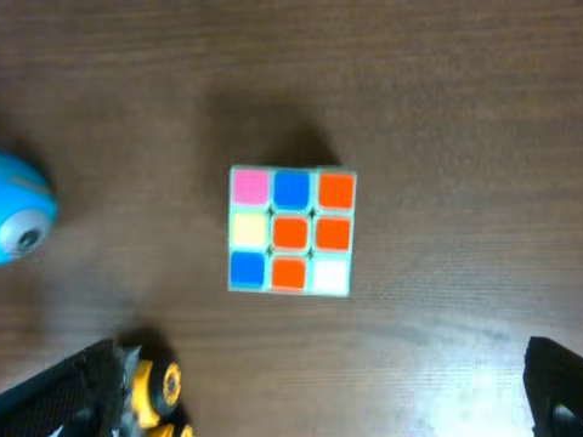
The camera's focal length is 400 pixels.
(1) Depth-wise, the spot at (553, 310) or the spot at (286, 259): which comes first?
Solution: spot at (286, 259)
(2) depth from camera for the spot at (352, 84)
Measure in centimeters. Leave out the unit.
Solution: 22.0
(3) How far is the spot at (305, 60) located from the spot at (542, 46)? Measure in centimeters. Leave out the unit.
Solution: 13.2
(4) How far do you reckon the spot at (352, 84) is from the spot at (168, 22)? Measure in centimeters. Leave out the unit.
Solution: 10.9
